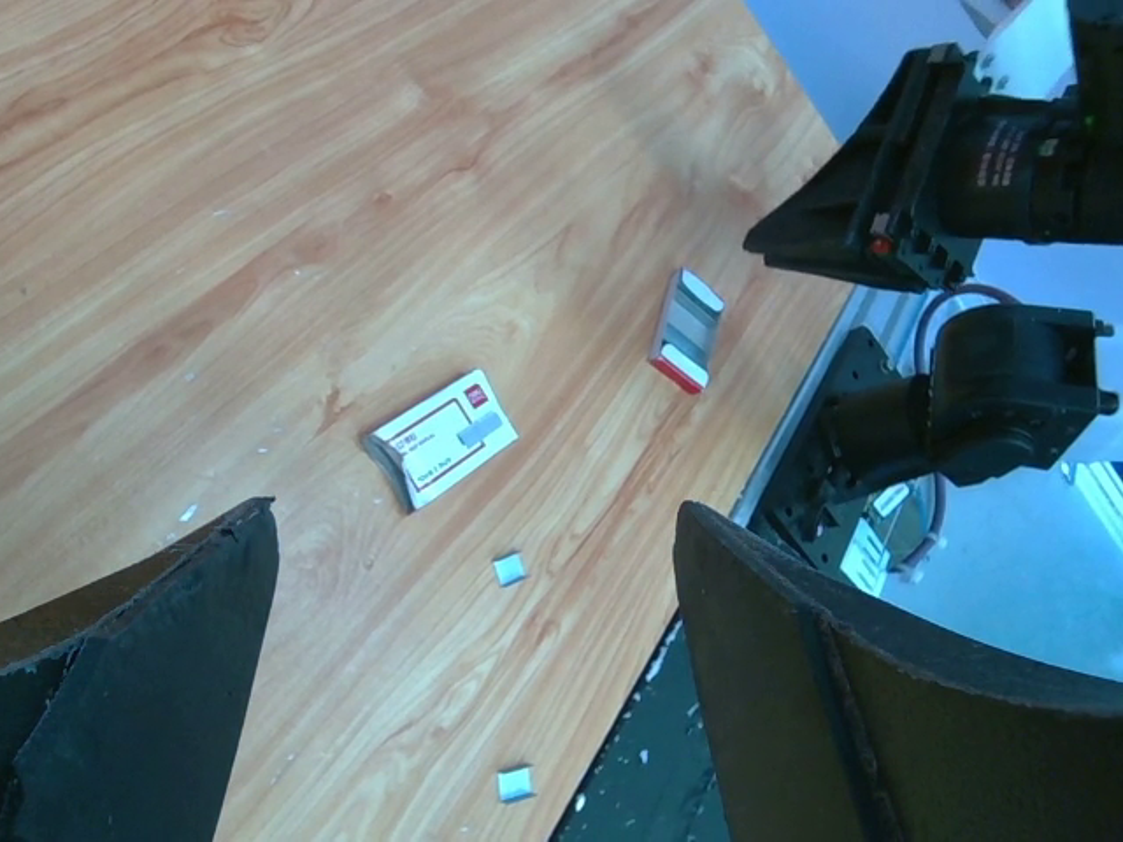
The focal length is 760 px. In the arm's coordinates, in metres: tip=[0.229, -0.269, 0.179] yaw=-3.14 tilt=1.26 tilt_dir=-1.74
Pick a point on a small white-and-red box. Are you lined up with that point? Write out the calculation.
Small white-and-red box: at (681, 358)
Spot straight below the gripper: (250, 596)
Gap right in the image ≈ 0.231 m
Gap up in the image ≈ 0.152 m
Image right, in the arm's axes = (cos(yaw), sin(yaw)) = (cos(-3.14), sin(-3.14)) = (-1.000, -0.002)
Image up, in the arm's axes = (-sin(yaw), cos(yaw)) = (0.002, -1.000)
Move = gap right × image right + gap up × image up = 0.231 × (-1.000, -0.002) + 0.152 × (0.002, -1.000) = (-0.231, -0.152) m
Goal = tip + move = (0.229, -0.269) + (-0.231, -0.152) = (-0.002, -0.421) m
Length of the move = √((-0.231)² + (-0.152)²) = 0.277 m
Lined up (within 0.02 m)? 0.277 ≥ 0.02, so no
